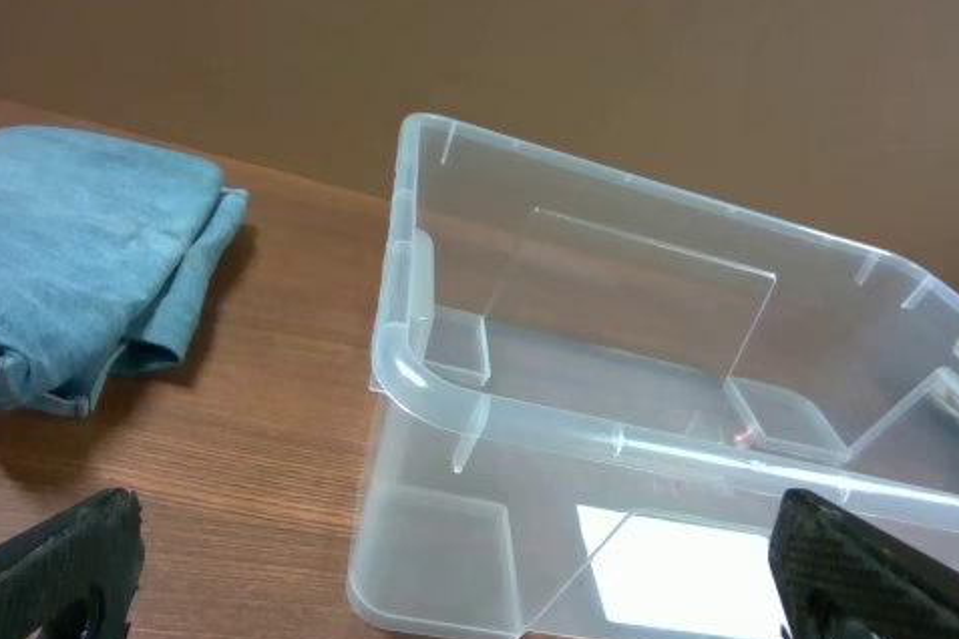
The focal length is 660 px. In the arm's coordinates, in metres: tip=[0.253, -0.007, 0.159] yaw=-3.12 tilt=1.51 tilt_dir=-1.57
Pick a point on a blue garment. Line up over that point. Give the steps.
Blue garment: pixel (15, 260)
Where the gripper would land: below the picture
Error right in the picture ≈ -0.184 m
Error up in the picture ≈ 0.207 m
Picture right, in the arm's axes = (cos(yaw), sin(yaw)) = (cos(-3.12), sin(-3.12)) = (-1.000, -0.022)
Picture up, in the arm's axes = (-sin(yaw), cos(yaw)) = (0.022, -1.000)
Move = error right * picture right + error up * picture up = -0.184 * (-1.000, -0.022) + 0.207 * (0.022, -1.000) = (0.189, -0.203) m
New position = tip + move = (0.253, -0.007) + (0.189, -0.203) = (0.442, -0.210) m
Length of the move = sqrt(0.189^2 + (-0.203)^2) = 0.277 m
Already lined up (within 0.02 m)? 0.277 >= 0.02, so no
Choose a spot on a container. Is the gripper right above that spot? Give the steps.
Container: pixel (658, 358)
Where the gripper would land: below the picture
Error right in the picture ≈ 0.207 m
Error up in the picture ≈ 0.342 m
Picture right, in the arm's axes = (cos(yaw), sin(yaw)) = (cos(-3.12), sin(-3.12)) = (-1.000, -0.022)
Picture up, in the arm's axes = (-sin(yaw), cos(yaw)) = (0.022, -1.000)
Move = error right * picture right + error up * picture up = 0.207 * (-1.000, -0.022) + 0.342 * (0.022, -1.000) = (-0.199, -0.347) m
New position = tip + move = (0.253, -0.007) + (-0.199, -0.347) = (0.054, -0.354) m
Length of the move = sqrt((-0.199)^2 + (-0.347)^2) = 0.400 m
Lined up (within 0.02 m)? 0.400 >= 0.02, so no
